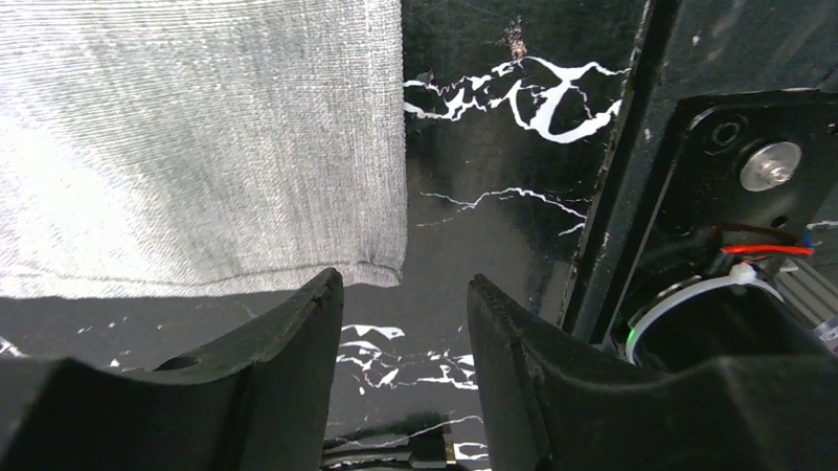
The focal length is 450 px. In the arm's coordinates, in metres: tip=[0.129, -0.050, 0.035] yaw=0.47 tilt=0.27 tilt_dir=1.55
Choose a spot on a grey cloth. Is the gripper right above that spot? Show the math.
Grey cloth: pixel (188, 89)
Spot straight below the gripper: (396, 239)
Gap right in the picture ≈ -0.057 m
Gap up in the picture ≈ 0.059 m
Picture right, in the arm's axes = (cos(yaw), sin(yaw)) = (cos(0.47), sin(0.47)) = (0.892, 0.453)
Picture up, in the arm's axes = (-sin(yaw), cos(yaw)) = (-0.453, 0.892)
Move = gap right · picture right + gap up · picture up = -0.057 · (0.892, 0.453) + 0.059 · (-0.453, 0.892) = (-0.078, 0.027) m
New position = tip + move = (0.129, -0.050) + (-0.078, 0.027) = (0.051, -0.023) m
Length of the move = √((-0.078)² + 0.027²) = 0.083 m
Lined up (within 0.02 m)? 0.083 ≥ 0.02, so no
